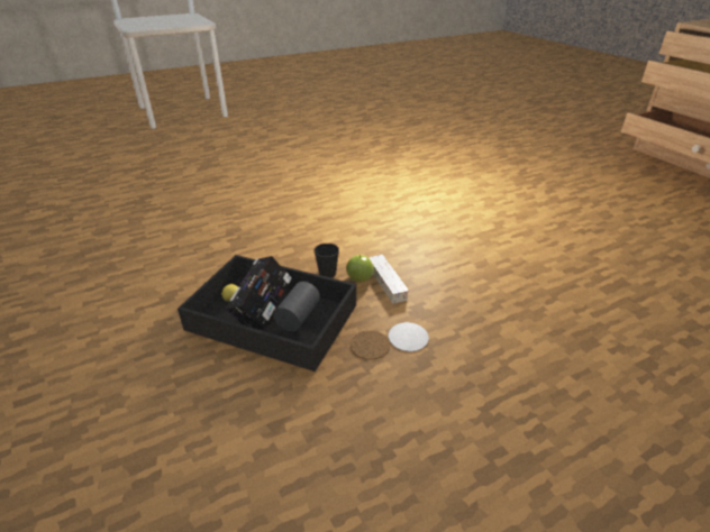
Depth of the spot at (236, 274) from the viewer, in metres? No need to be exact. ~1.4 m
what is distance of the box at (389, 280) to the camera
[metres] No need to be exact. ~1.3 m
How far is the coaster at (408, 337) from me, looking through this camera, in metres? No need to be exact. ~1.2 m
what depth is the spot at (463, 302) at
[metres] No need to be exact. ~1.3 m
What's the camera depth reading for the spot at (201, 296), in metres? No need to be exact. ~1.3 m
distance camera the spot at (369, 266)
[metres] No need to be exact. ~1.4 m
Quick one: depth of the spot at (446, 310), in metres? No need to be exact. ~1.3 m
